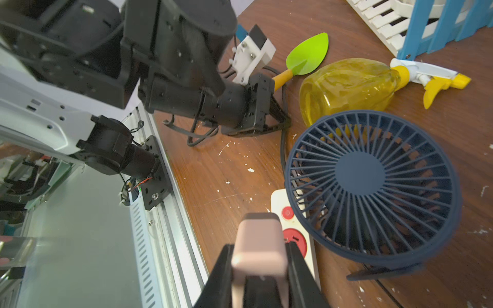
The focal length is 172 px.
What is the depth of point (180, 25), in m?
0.130
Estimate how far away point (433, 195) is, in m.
0.128
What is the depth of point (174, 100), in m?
0.181
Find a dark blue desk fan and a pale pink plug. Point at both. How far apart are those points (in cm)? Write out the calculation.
Dark blue desk fan: at (373, 187), depth ≈ 13.6 cm
Pale pink plug: at (257, 234), depth ≈ 8.4 cm
Difference in the image plane ≈ 9.3 cm
Depth difference = 13.6 − 8.4 = 5.2 cm
Total distance = √(difference in the image plane² + depth difference²) = √(9.3² + 5.2²) = 10.7 cm
